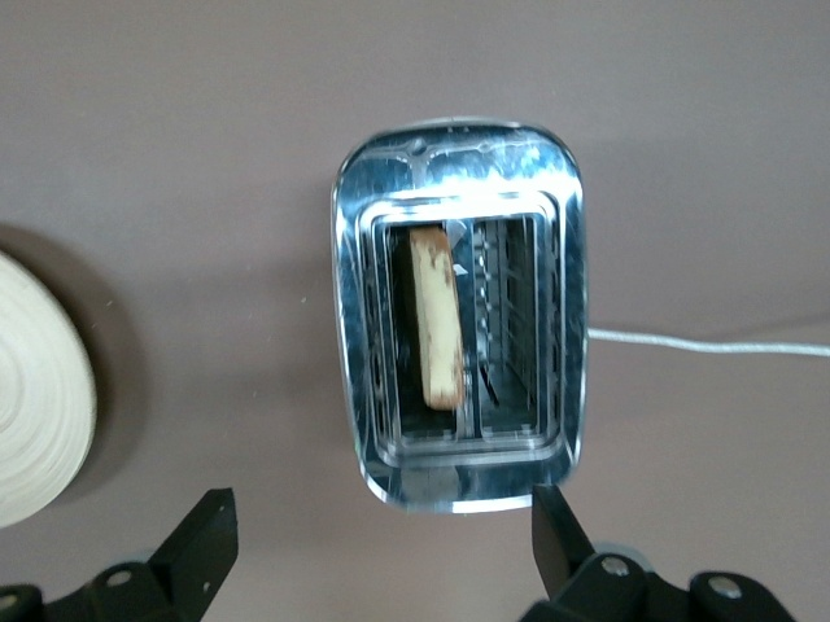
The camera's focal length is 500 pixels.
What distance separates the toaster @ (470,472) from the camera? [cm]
about 32.5 cm
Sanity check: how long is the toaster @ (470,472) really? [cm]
about 24.9 cm
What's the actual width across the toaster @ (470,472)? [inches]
about 6.0 in
